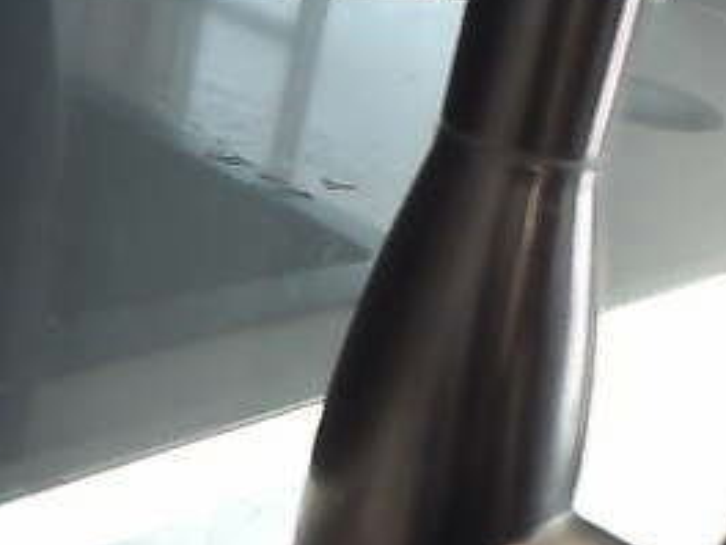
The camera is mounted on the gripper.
Q1. Distance of the faucet at (512, 276) from the lens? No need to be exact. Tell me briefly.
A1. Approximately 17 cm.

Q2. Find how much deeper the spot at pixel (284, 350) is than the spot at pixel (226, 61) in this image. No need to be exact. Answer in a sentence.
A2. Depth difference is 4 cm.

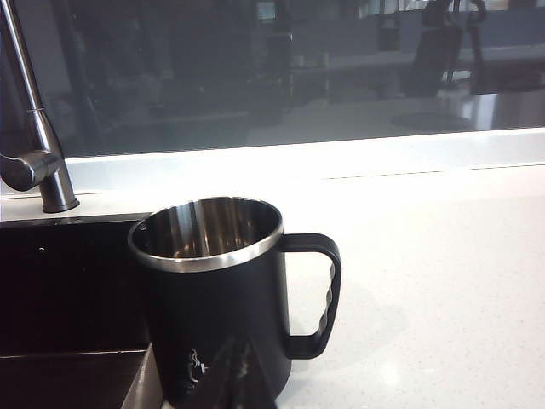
Q3. Distance of the counter at (443, 273) from the lens? No need to be exact. Tell me briefly.
A3. Approximately 35 cm.

Q4. Find how much deeper the spot at pixel (20, 158) is than the spot at pixel (213, 212) in this image. No need to be exact. Answer in a sentence.
A4. Depth difference is 23 cm.

